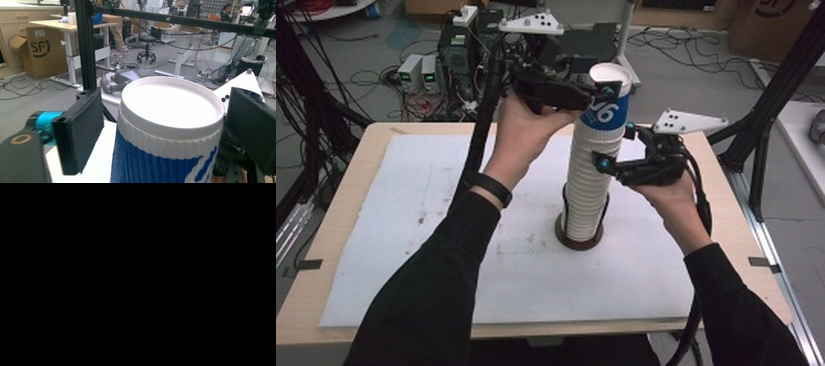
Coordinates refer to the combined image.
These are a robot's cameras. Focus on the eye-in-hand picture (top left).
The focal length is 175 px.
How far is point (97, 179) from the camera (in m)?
0.47
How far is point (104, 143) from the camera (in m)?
0.58
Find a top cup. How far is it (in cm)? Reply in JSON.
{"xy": [168, 132], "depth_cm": 7.5}
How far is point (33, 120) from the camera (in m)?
0.08
